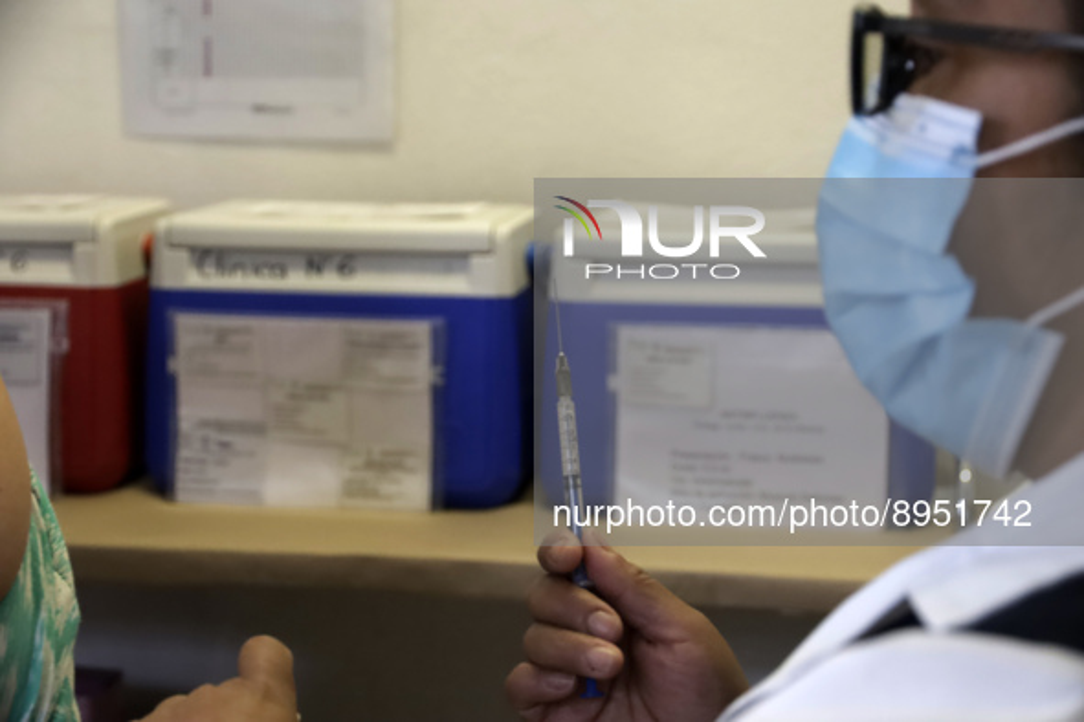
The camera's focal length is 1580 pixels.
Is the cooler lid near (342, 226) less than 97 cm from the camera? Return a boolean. False
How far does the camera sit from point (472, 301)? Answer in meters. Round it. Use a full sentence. Relative to the camera, point (472, 301) sits at a depth of 1.38 m.
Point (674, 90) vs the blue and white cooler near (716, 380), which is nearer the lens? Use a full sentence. Of point (674, 90) and the blue and white cooler near (716, 380), the one in front from the camera's view is the blue and white cooler near (716, 380).
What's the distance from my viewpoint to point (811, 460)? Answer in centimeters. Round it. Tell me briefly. Measured from the camera, point (811, 460) is 124 cm away.
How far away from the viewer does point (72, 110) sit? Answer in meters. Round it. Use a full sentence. The estimated depth of point (72, 110) from the camera is 1.66 m.
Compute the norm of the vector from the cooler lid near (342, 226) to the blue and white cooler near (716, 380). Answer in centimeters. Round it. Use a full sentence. In the real scene, the cooler lid near (342, 226) and the blue and white cooler near (716, 380) are separated by 37 cm, point to point.
